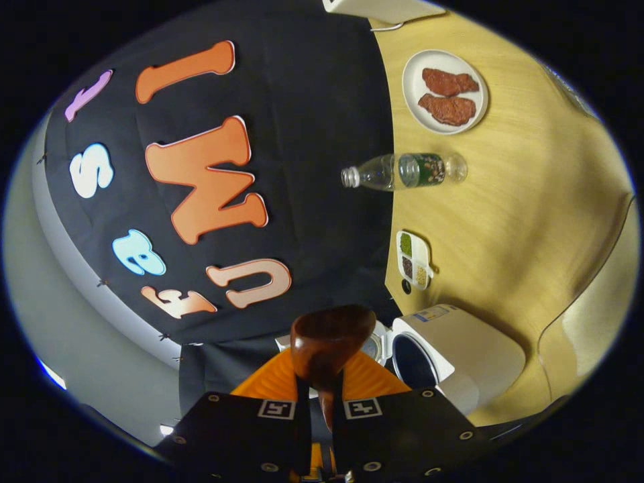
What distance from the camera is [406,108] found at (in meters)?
0.385

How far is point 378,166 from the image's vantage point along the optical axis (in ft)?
1.014

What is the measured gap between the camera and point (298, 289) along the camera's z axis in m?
0.973

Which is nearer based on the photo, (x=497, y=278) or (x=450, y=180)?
(x=497, y=278)

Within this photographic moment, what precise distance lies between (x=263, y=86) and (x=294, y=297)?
0.977 metres

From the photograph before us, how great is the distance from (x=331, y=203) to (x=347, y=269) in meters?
0.392

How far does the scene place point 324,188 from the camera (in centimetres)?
66.1

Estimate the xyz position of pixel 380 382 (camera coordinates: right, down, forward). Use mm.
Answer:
(29, 76, 79)

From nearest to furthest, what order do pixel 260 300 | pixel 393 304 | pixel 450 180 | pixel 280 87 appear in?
pixel 450 180 → pixel 280 87 → pixel 260 300 → pixel 393 304

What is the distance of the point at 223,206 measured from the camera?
1.993ft

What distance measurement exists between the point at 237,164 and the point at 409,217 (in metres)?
0.524

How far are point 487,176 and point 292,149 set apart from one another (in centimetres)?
49.3

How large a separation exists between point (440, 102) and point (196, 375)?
5.378 ft

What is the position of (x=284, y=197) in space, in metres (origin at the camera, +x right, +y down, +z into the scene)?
(-0.115, -0.155, 0.647)

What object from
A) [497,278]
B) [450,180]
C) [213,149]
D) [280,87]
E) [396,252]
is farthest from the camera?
[396,252]

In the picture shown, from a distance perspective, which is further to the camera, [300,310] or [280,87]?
[300,310]

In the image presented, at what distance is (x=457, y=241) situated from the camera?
0.404 m

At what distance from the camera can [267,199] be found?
0.636 m

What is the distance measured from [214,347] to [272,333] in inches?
16.26

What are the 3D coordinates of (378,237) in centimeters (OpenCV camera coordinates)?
(23.4, -2.1, 86.5)

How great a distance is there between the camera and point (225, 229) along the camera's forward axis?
66.0 centimetres

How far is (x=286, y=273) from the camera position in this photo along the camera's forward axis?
0.871m

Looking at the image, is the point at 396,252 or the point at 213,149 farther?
the point at 396,252
